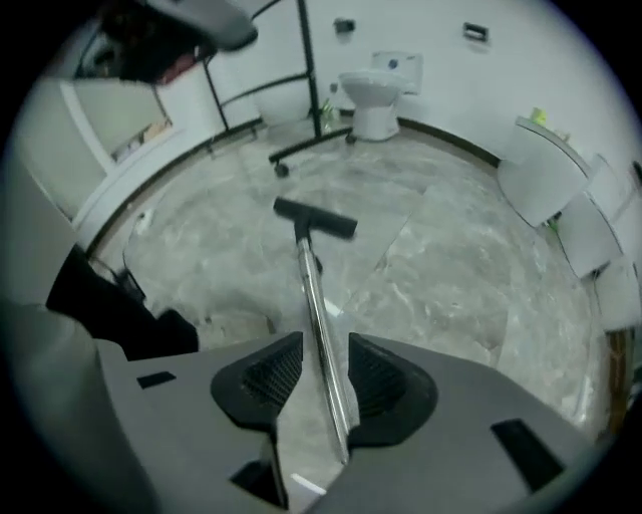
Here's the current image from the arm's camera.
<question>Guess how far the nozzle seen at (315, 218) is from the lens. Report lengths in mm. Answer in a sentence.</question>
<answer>The depth of the nozzle seen at (315, 218) is 408 mm.</answer>
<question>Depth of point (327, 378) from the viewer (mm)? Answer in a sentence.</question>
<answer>Judging by eye, point (327, 378) is 226 mm from the camera.</answer>
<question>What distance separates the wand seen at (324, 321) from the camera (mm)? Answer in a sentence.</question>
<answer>The wand seen at (324, 321) lies at roughly 283 mm from the camera.</answer>
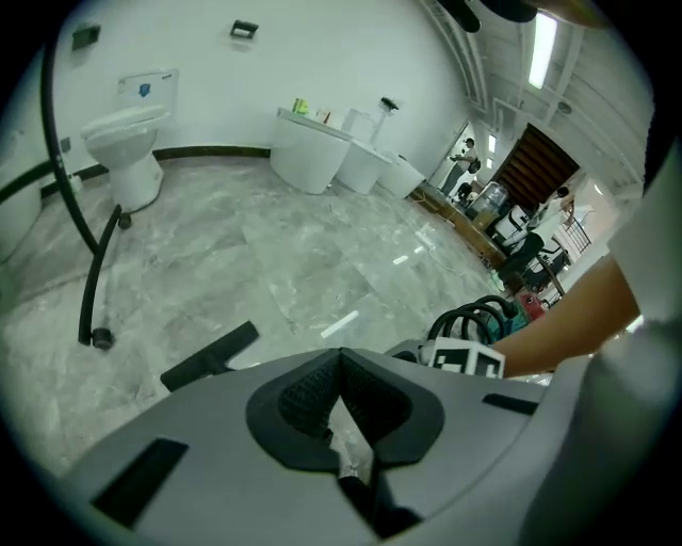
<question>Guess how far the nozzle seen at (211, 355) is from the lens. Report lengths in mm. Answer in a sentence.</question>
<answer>The depth of the nozzle seen at (211, 355) is 306 mm.</answer>
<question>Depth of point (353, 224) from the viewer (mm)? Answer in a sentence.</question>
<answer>Judging by eye, point (353, 224) is 1053 mm from the camera.</answer>
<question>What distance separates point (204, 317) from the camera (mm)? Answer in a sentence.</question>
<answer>Point (204, 317) lies at roughly 358 mm from the camera.</answer>
